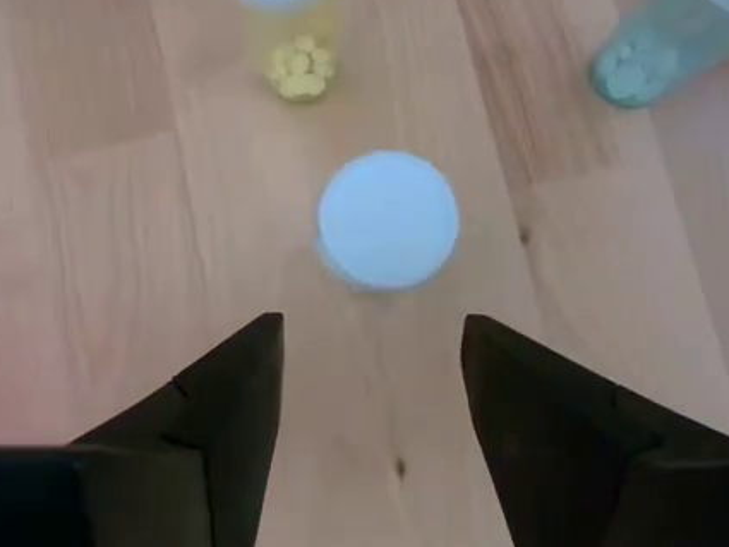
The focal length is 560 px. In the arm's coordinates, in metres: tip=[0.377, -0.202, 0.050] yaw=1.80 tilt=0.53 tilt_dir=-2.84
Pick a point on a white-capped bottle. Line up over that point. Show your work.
White-capped bottle: at (386, 220)
Spot straight below the gripper: (365, 350)
Gap right in the image ≈ 0.002 m
Gap up in the image ≈ 0.023 m
Image right, in the arm's axes = (cos(yaw), sin(yaw)) = (cos(1.80), sin(1.80)) = (-0.227, 0.974)
Image up, in the arm's axes = (-sin(yaw), cos(yaw)) = (-0.974, -0.227)
Move = gap right × image right + gap up × image up = 0.002 × (-0.227, 0.974) + 0.023 × (-0.974, -0.227) = (-0.023, -0.003) m
Target = tip + move = (0.377, -0.202) + (-0.023, -0.003) = (0.354, -0.205) m
Length of the move = √((-0.023)² + (-0.003)²) = 0.023 m
Lined up before moving (within 0.02 m)? 0.023 ≥ 0.02, so no
